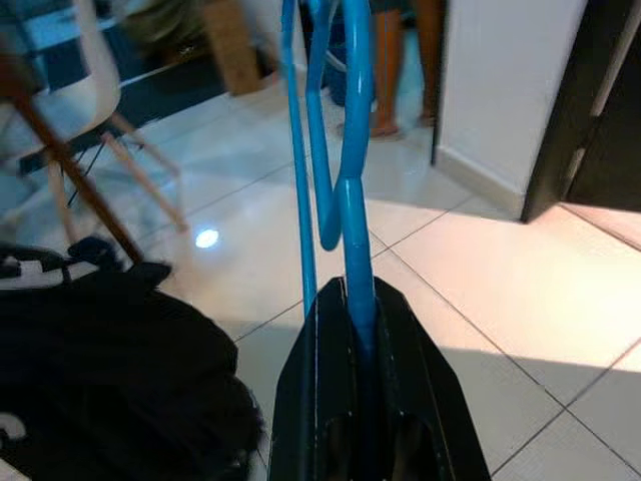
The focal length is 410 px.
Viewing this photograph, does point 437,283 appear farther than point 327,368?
Yes

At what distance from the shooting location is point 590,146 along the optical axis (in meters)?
1.053

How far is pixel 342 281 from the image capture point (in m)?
0.094

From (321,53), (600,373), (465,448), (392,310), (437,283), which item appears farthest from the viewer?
(437,283)

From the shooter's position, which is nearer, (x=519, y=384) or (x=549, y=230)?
(x=519, y=384)

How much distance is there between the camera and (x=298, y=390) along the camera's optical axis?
2.69 inches

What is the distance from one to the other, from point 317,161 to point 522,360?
3.023ft

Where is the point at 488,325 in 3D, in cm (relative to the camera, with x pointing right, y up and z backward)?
(40.6, -22.6, -97.0)

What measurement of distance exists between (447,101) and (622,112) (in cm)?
44.1

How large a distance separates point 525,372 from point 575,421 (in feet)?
0.401

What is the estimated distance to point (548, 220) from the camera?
3.806 ft

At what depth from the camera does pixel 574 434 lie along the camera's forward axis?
79.8cm

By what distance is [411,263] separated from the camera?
3.726ft

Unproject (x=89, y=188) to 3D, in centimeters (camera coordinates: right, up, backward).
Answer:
(-60.3, 11.0, -106.5)

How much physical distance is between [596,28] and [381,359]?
1041 mm

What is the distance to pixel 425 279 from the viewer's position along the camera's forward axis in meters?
1.090

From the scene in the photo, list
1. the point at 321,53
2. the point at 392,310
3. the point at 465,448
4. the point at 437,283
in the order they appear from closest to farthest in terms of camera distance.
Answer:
the point at 465,448
the point at 392,310
the point at 321,53
the point at 437,283

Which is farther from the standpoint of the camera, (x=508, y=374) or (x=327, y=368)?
(x=508, y=374)

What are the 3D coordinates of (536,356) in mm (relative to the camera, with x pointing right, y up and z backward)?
(488, -282, -905)

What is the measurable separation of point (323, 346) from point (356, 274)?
0.058ft

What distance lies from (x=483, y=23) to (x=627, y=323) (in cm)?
78.2

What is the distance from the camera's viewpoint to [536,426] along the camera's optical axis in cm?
81.5

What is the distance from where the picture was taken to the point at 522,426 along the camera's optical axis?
816mm
